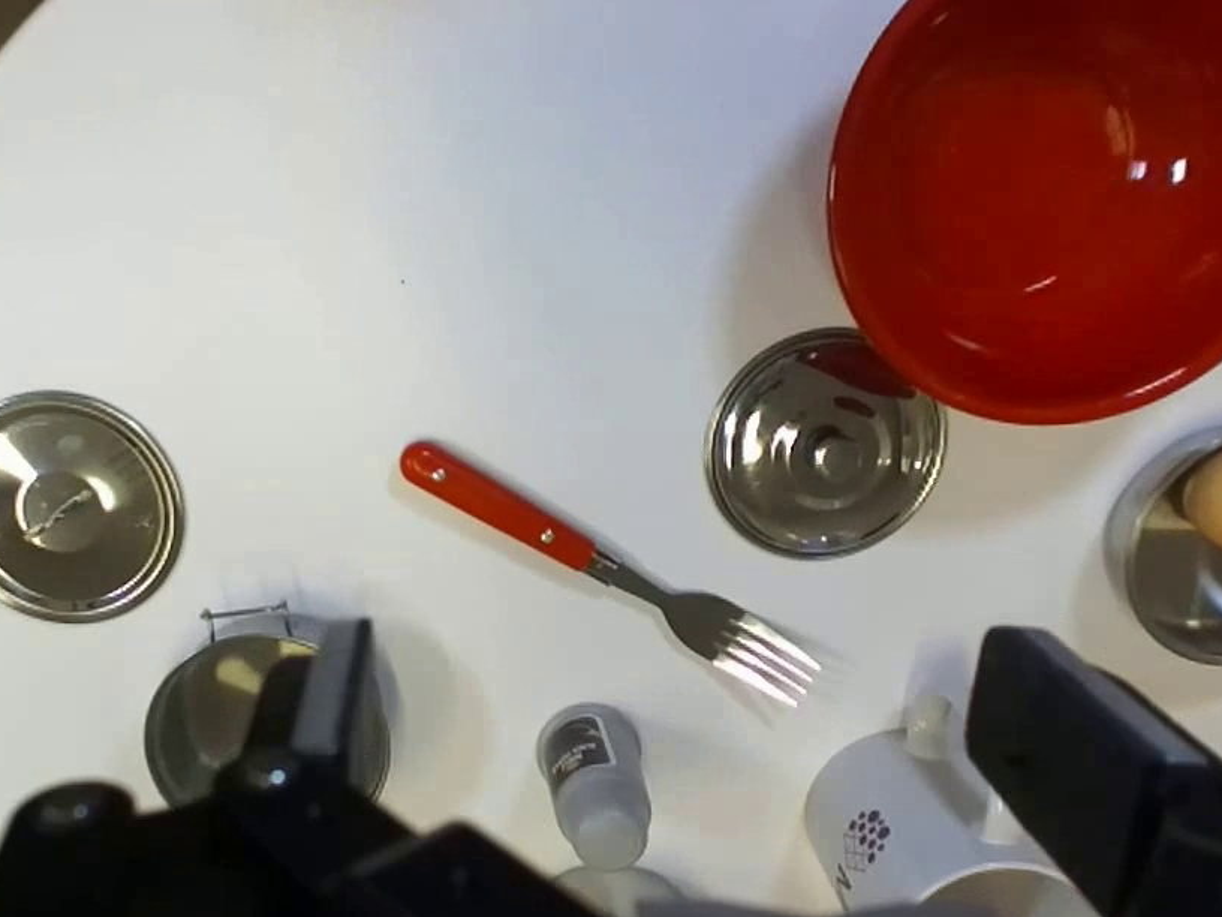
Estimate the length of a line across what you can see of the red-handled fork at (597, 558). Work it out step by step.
Physical size: about 20.3 cm
Edge pixels: (409, 445), (809, 686)
Apparent size = sqrt((809 - 409)^2 + (686 - 445)^2) = 467 px
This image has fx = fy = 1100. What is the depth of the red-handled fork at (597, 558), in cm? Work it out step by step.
Distance from the camera = focal length * physical size / apparent size = 1100 * 20.3 / 467 = 47.8 cm
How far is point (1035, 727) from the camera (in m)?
0.14
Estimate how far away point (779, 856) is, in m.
0.51
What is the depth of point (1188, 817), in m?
0.11
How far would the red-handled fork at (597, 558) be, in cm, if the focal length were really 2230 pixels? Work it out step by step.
Distance from the camera = focal length * physical size / apparent size = 2230 * 20.3 / 467 = 96.9 cm
